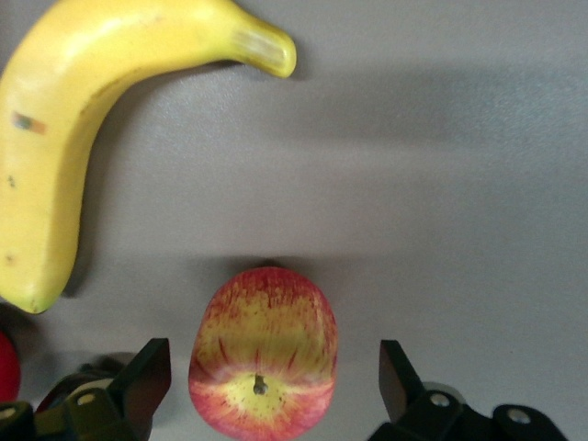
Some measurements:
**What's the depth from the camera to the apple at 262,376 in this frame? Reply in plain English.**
Somewhere near 14.2 centimetres.

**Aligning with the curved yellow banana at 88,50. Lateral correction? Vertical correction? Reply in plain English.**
Go 6.8 centimetres left and 13.0 centimetres up.

